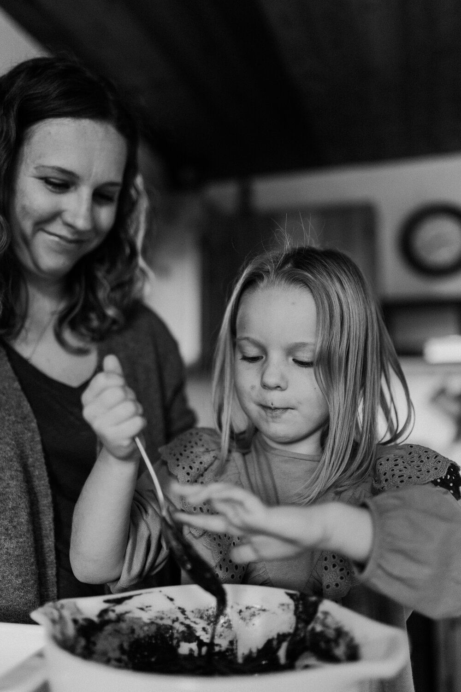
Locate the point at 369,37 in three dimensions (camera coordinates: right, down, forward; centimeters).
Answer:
(50, -111, 223)

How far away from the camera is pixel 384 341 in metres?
0.92

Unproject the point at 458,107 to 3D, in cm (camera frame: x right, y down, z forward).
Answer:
(106, -111, 287)

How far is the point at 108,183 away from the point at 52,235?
0.13m

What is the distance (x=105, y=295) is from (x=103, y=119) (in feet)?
1.14

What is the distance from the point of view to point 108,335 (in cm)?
125

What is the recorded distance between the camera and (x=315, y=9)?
80.4 inches

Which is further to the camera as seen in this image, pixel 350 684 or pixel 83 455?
pixel 83 455

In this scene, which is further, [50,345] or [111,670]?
[50,345]

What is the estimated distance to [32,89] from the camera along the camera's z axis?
105 cm

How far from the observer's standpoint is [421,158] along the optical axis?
361 centimetres

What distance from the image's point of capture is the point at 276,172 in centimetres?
381

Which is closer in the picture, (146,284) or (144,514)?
(144,514)

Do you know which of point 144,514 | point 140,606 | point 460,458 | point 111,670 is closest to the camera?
point 111,670

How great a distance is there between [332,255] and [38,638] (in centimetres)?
63

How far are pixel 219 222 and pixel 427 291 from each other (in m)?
1.25

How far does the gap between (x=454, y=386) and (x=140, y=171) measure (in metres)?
1.94

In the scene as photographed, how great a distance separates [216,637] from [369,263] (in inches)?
108

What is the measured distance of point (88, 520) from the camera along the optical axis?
74cm

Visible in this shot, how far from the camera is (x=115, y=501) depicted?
73 centimetres

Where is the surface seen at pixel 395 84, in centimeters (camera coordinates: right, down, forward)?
(70, -110, 261)

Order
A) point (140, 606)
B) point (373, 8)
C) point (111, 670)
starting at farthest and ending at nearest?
1. point (373, 8)
2. point (140, 606)
3. point (111, 670)

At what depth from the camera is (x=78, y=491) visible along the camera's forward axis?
3.50ft
